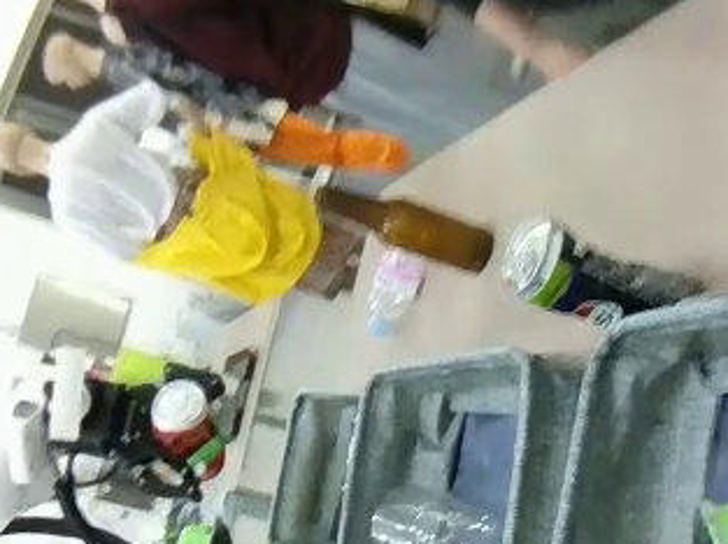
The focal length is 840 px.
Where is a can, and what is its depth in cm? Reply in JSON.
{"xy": [557, 273], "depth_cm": 51.1}
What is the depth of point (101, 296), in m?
5.43
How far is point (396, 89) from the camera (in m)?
2.30
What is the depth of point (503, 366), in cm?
63.0
